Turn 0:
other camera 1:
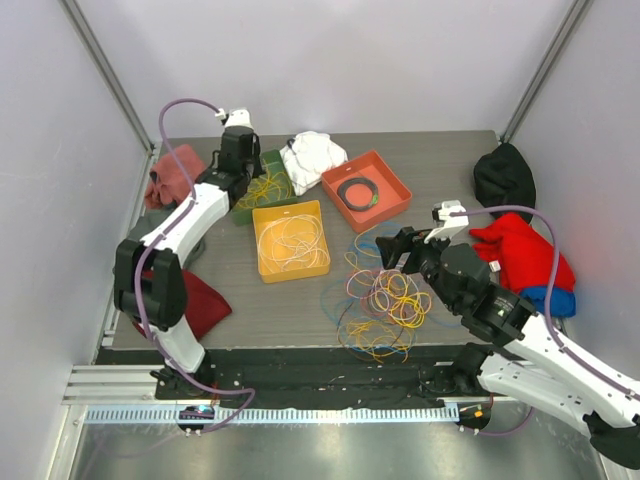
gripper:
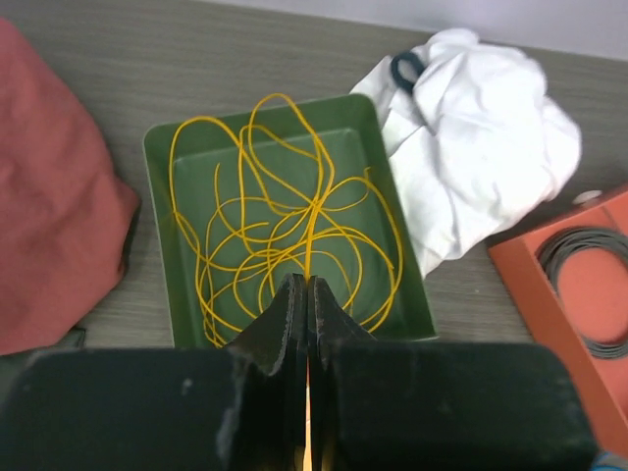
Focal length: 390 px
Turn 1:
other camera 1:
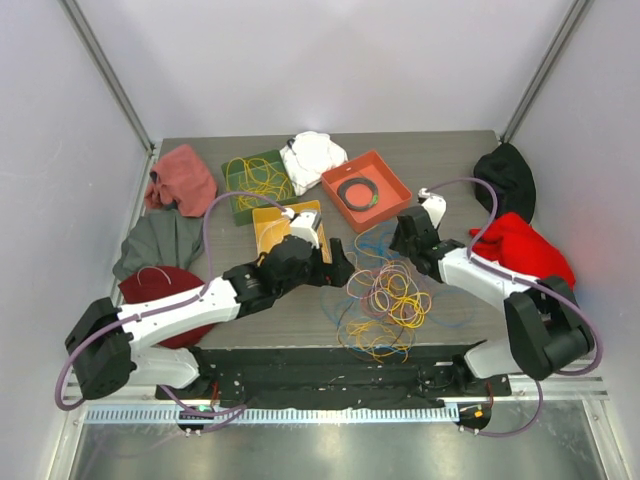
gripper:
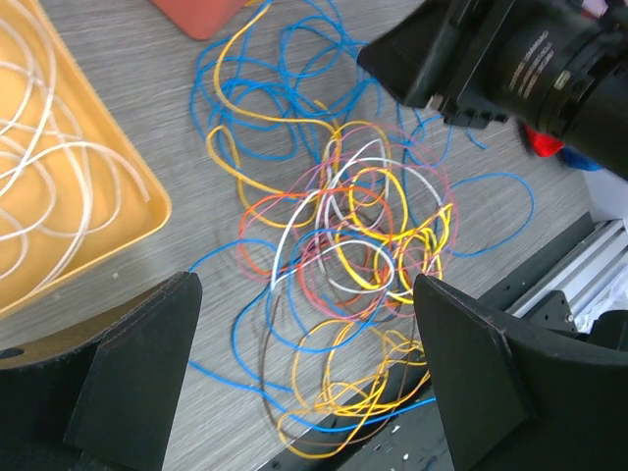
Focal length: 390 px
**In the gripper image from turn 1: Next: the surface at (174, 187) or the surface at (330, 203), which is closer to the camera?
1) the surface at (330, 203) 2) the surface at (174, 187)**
2) the surface at (174, 187)

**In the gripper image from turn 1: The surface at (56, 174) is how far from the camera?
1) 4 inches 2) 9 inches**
2) 9 inches

